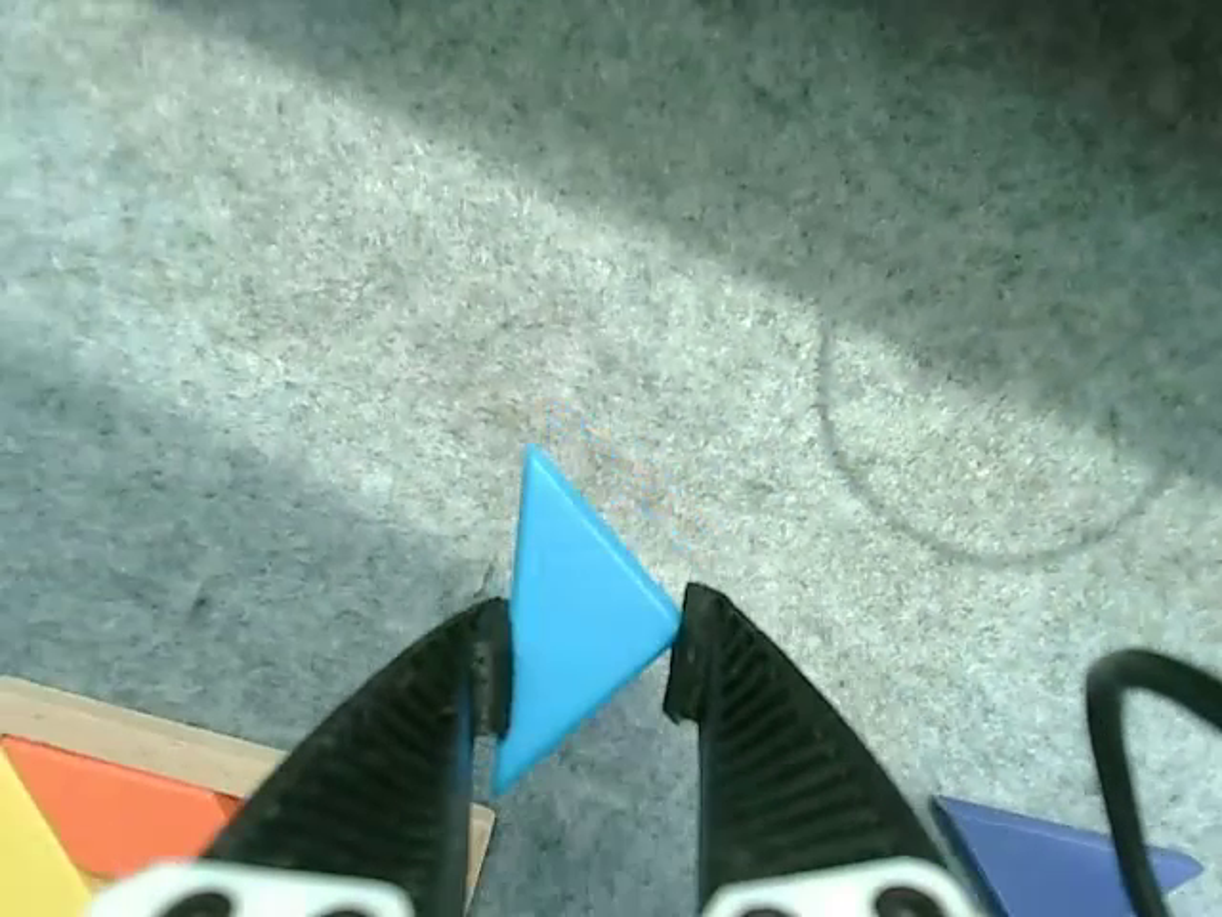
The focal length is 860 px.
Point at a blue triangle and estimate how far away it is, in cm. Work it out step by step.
Position in the image: (592, 619)
Endpoints: (510, 618), (675, 634)
Apparent span = sqrt((675 - 510)^2 + (634 - 618)^2) = 166 px
Actual span: about 2.3 cm
Distance from the camera = focal length * actual span / apparent span = 860 * 2.3 / 166 = 11.9 cm
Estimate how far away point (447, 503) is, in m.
0.205
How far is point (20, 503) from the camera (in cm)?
20.1
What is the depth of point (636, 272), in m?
0.206
